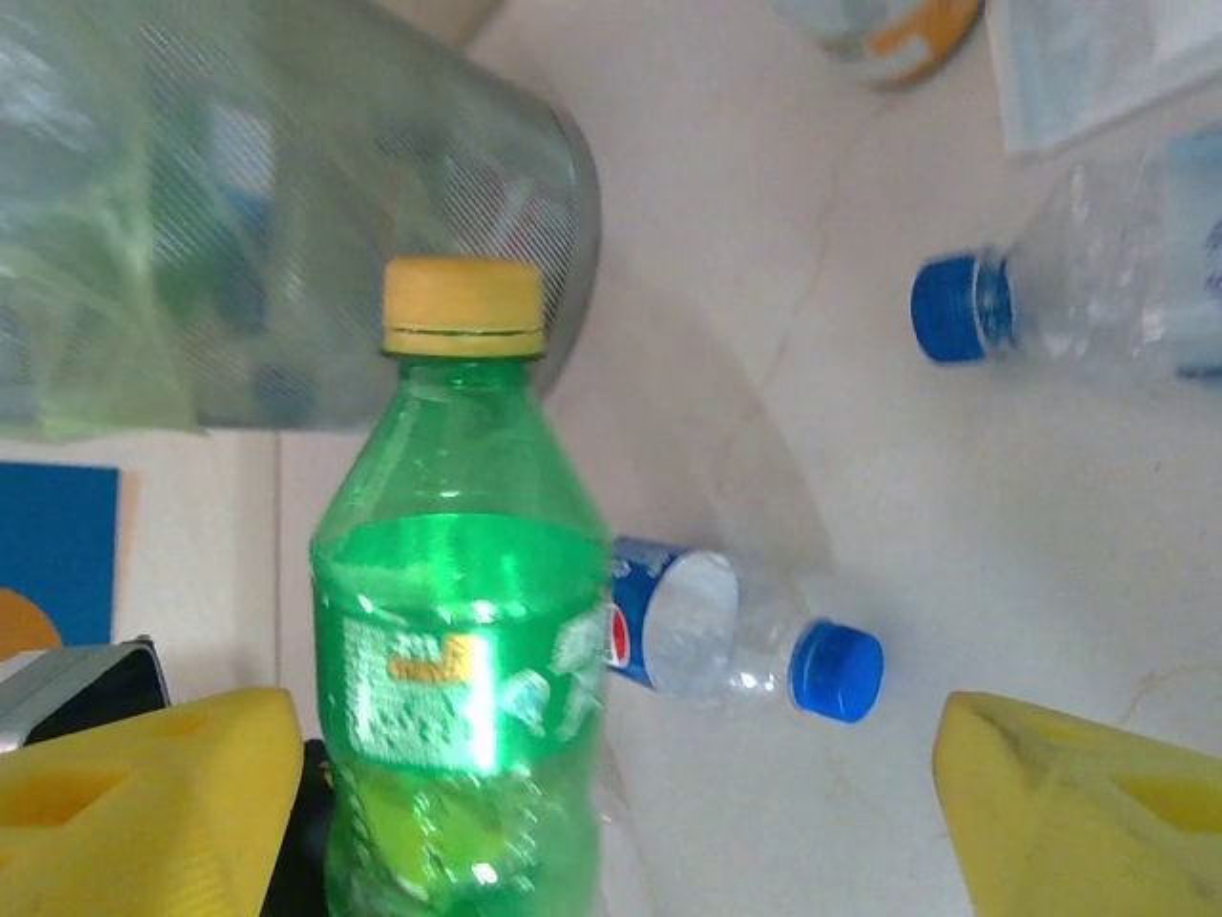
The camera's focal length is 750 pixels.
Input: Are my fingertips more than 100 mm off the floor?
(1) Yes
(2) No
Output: 1
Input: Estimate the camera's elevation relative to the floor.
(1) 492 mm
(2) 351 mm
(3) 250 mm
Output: 3
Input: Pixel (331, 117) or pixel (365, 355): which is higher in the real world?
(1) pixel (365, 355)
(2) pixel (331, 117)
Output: 2
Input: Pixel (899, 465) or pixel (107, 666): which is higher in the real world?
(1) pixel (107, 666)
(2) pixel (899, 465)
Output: 1
